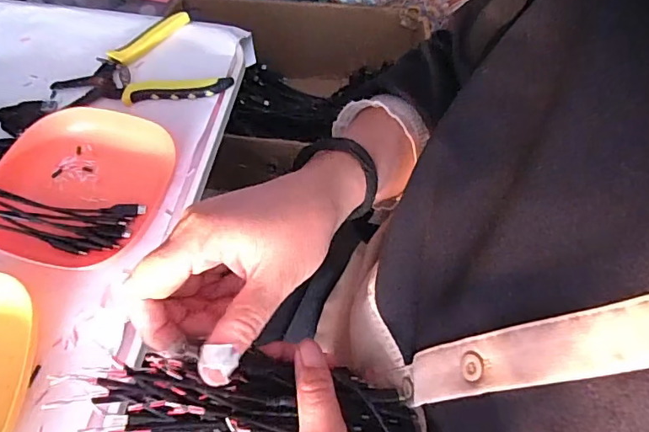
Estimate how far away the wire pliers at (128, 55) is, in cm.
48.4
